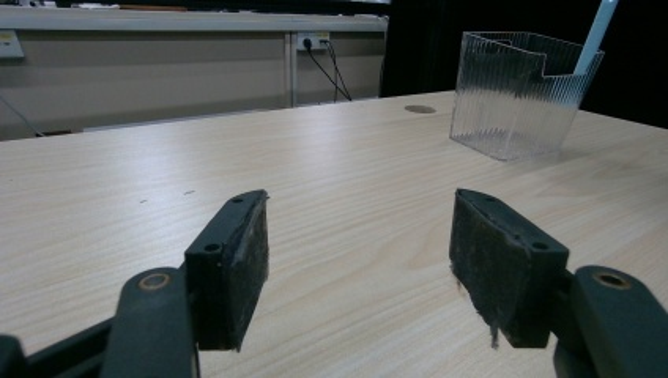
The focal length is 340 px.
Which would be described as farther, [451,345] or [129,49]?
[129,49]

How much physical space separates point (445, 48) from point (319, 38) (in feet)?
1.960

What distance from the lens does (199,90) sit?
1.454 metres

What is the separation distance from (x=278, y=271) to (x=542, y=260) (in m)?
0.149

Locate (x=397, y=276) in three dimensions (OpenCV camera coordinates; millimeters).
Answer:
(36, 50, 194)

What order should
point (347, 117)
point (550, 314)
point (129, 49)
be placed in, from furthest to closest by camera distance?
point (129, 49) → point (347, 117) → point (550, 314)

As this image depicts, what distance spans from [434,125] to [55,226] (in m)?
0.408

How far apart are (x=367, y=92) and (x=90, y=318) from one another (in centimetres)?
186.5

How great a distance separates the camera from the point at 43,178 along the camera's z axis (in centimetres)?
27.2

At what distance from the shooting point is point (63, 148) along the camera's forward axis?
0.328 metres

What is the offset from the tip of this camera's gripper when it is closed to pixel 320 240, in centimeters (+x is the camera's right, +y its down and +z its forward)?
(-1.8, 2.5, 10.7)

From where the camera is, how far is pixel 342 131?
41.5 cm

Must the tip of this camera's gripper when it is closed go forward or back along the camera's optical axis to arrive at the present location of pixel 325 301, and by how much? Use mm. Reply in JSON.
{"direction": "forward", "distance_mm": 61}

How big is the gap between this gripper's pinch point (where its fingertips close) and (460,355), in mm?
89

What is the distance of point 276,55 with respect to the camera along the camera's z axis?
1.565 m

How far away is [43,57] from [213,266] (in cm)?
150.9

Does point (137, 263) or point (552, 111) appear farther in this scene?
point (552, 111)

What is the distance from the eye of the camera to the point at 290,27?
151.1 cm

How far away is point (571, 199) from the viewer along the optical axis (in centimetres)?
28.8

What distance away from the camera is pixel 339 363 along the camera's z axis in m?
0.145

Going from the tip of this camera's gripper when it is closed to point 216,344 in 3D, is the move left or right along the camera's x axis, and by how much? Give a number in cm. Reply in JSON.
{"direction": "left", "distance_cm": 3.5}

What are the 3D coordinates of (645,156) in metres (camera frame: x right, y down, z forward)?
(0.356, -0.037, 0.389)

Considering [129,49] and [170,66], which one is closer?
[129,49]

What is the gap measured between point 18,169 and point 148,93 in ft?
4.033

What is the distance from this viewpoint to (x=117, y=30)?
1.213 metres

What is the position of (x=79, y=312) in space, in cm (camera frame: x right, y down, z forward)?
(-12.1, 5.8, 16.0)

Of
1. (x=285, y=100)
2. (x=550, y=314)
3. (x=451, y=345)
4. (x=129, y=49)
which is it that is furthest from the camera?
(x=285, y=100)
